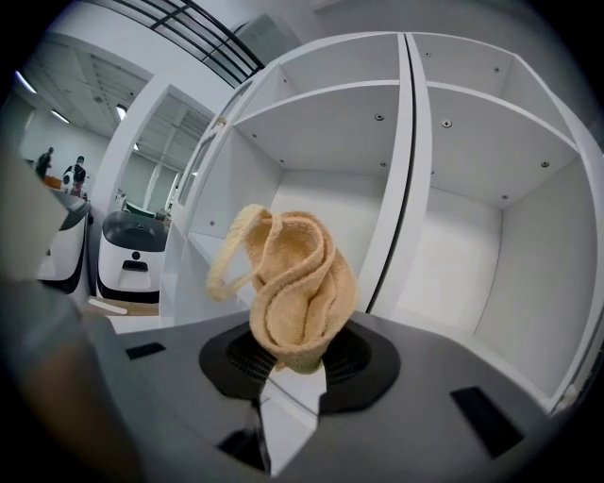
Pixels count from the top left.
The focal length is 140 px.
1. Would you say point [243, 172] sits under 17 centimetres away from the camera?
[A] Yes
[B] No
[B]
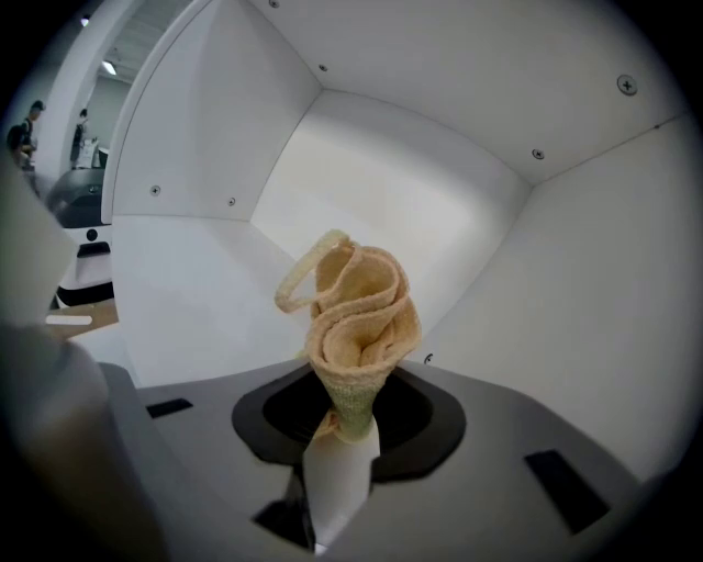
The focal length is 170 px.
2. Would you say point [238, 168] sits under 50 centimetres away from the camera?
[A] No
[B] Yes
[B]
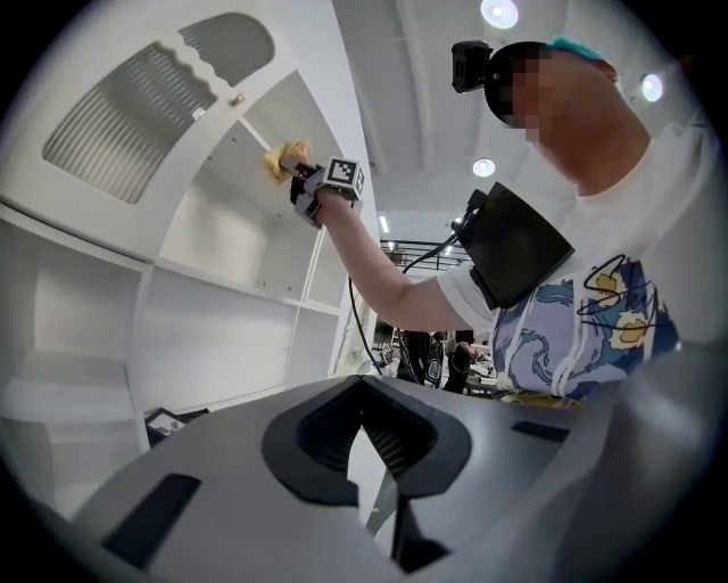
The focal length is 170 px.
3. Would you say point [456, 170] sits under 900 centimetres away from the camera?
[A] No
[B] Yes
[B]
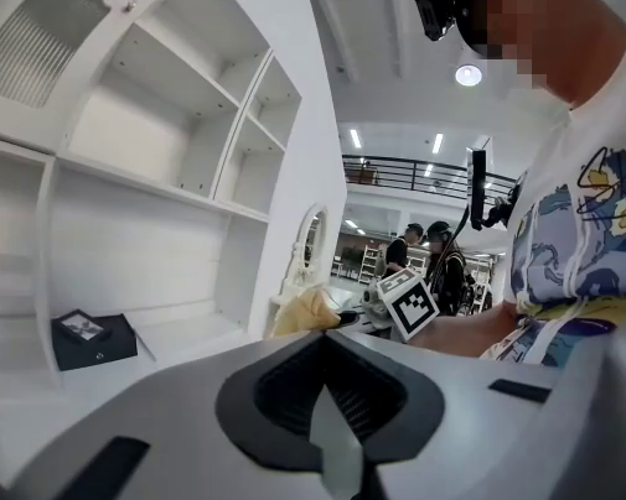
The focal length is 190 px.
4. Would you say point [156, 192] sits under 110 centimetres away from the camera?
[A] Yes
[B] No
[A]
